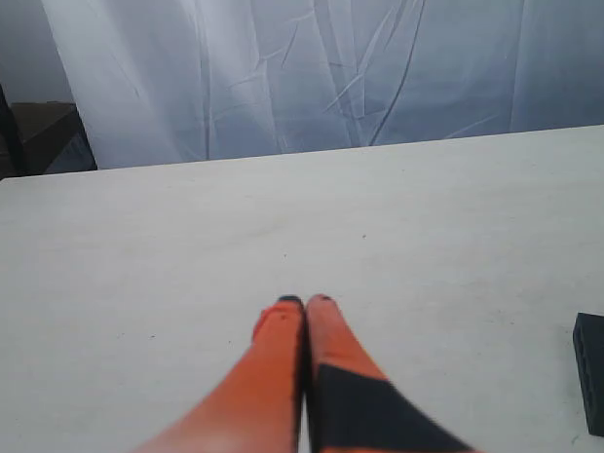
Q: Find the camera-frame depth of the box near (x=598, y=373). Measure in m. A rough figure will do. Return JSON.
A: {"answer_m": 0.31}
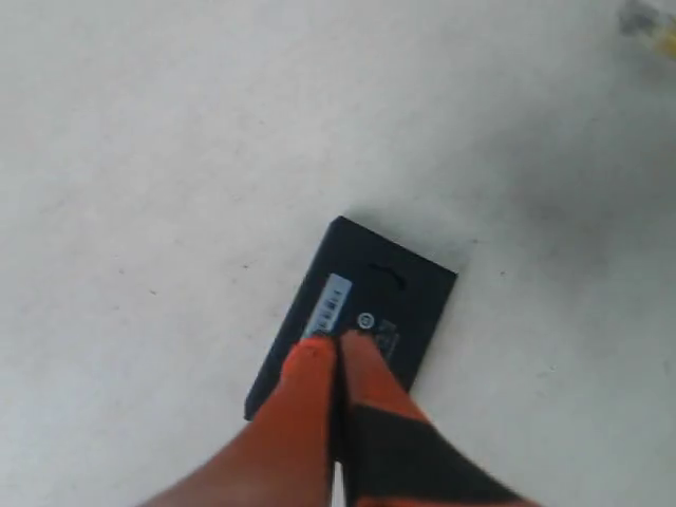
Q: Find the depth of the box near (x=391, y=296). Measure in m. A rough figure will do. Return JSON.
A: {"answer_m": 0.19}
